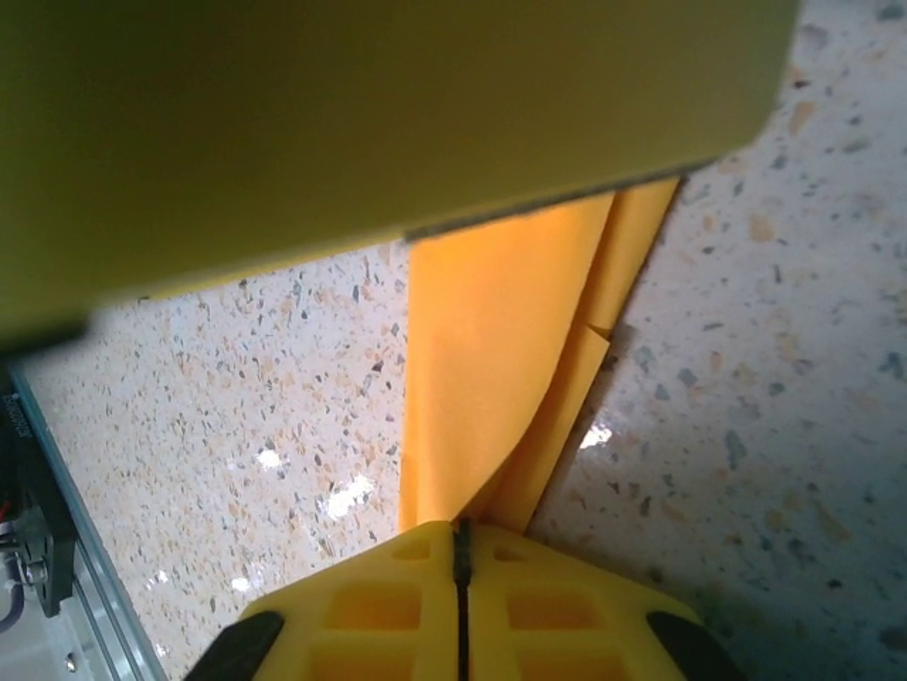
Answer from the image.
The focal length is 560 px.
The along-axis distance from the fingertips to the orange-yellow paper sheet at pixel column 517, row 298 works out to 0.007 m.
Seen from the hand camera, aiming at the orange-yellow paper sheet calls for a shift up.
